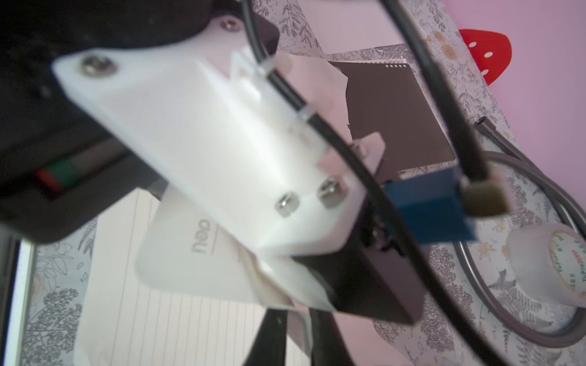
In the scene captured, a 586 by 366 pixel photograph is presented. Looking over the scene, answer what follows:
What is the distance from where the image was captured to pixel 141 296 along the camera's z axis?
209 mm

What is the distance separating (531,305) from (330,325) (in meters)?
0.42

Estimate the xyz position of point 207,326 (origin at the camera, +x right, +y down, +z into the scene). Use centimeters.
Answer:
(-8.1, 12.7, 21.5)

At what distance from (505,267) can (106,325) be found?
498 millimetres

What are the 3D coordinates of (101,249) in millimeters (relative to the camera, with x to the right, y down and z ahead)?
(-180, 59, 213)

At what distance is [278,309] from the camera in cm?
7.9

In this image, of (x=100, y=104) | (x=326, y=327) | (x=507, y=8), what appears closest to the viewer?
(x=100, y=104)

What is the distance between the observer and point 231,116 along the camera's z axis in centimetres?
6.0

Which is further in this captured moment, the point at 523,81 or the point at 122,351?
the point at 523,81

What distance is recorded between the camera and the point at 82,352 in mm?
187

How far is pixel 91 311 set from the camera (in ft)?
0.65

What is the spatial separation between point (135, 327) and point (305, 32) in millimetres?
454

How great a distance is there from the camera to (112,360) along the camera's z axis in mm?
190

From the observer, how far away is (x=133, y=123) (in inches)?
1.93

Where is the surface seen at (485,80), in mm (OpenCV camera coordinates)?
(422, -210, 471)

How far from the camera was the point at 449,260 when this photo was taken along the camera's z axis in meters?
0.31

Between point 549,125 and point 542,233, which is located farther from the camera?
point 549,125

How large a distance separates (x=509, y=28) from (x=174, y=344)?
72.1cm

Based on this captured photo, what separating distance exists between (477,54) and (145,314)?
721 millimetres

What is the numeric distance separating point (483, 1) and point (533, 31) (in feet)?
0.43

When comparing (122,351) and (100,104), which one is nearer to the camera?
(100,104)

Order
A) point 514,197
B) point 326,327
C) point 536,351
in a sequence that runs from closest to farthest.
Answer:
point 326,327, point 536,351, point 514,197

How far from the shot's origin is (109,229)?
0.722 feet
